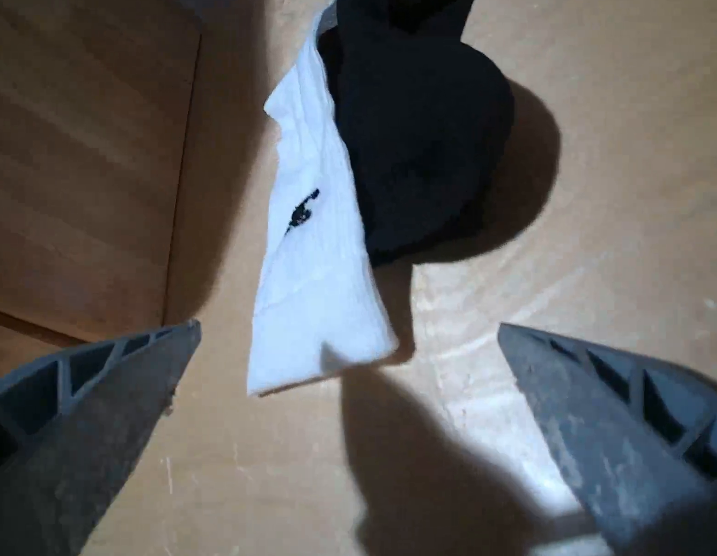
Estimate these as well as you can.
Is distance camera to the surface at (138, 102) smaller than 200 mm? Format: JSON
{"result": false}
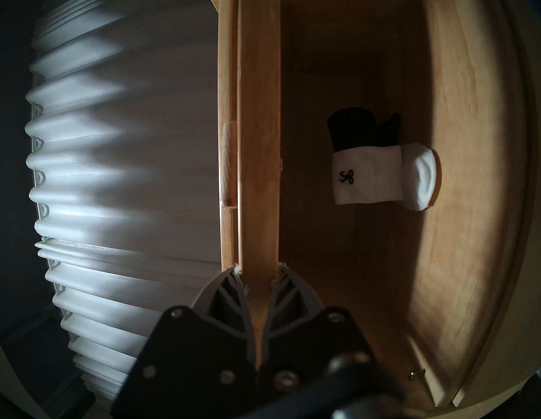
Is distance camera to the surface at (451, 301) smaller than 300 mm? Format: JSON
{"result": true}
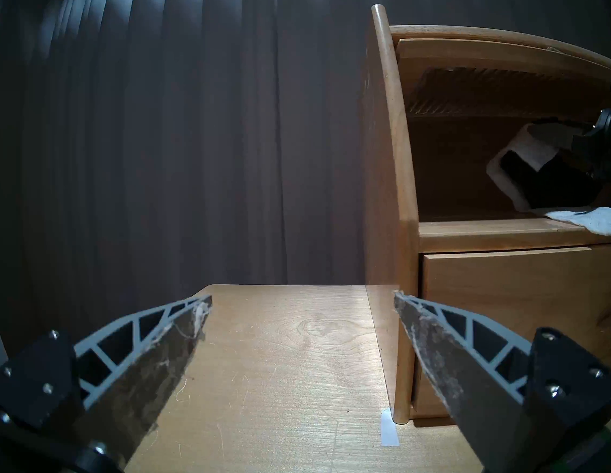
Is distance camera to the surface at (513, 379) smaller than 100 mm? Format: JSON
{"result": true}
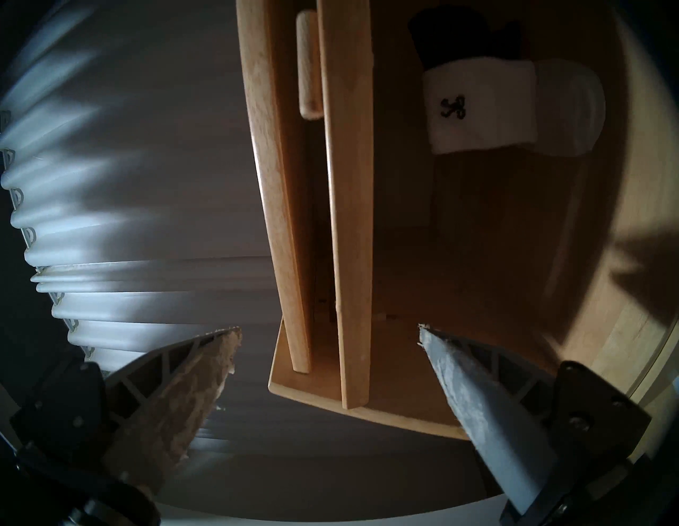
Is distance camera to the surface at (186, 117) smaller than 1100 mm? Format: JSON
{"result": true}
